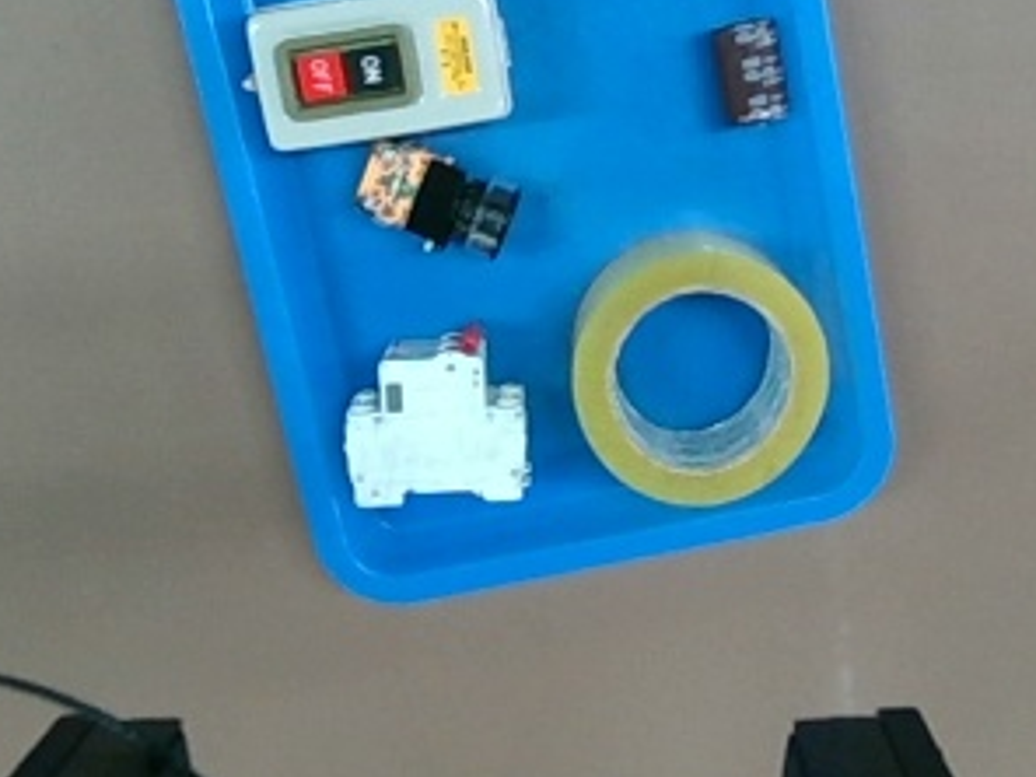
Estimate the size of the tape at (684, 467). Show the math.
Physical size ≈ 11.8 cm
Edges: (700, 232), (700, 505)
Apparent size = 505 − 232 = 273 px
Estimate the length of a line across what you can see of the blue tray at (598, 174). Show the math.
Physical size ≈ 26.2 cm
Edges: (240, 248), (843, 124)
Apparent size = √((843 − 240)² + (248 − 124)²) = 616 px
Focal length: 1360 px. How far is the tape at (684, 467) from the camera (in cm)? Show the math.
Depth = focal length × physical size / apparent size = 1360 × 11.8 / 273 = 58.8 cm
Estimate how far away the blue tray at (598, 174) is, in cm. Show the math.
Depth = focal length × physical size / apparent size = 1360 × 26.2 / 616 = 57.8 cm
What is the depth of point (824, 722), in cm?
20.1
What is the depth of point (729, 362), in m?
0.627
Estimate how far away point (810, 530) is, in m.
0.646
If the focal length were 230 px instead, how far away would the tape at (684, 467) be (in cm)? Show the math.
Depth = focal length × physical size / apparent size = 230 × 11.8 / 273 = 9.9 cm
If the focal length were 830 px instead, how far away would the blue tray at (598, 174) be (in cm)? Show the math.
Depth = focal length × physical size / apparent size = 830 × 26.2 / 616 = 35.3 cm
